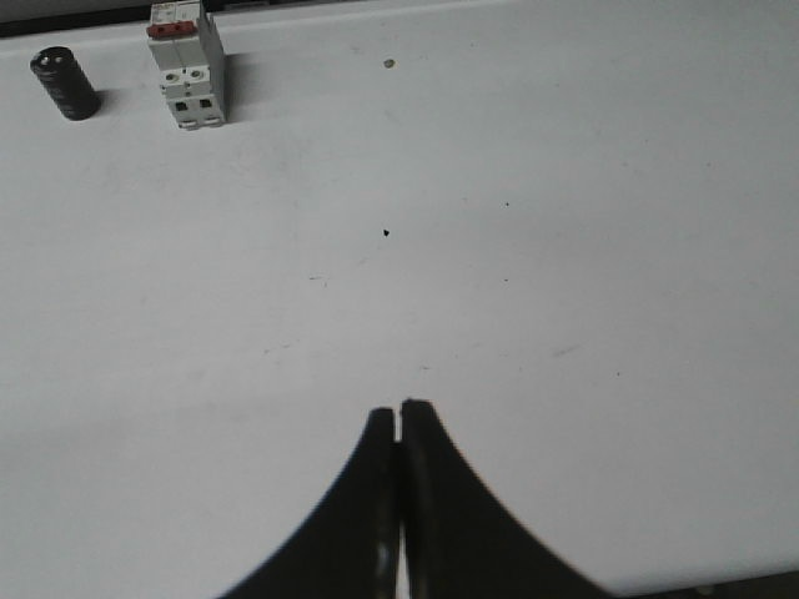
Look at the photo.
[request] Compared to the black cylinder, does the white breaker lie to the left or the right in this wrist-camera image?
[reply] right
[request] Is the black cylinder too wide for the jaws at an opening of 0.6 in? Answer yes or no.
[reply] yes
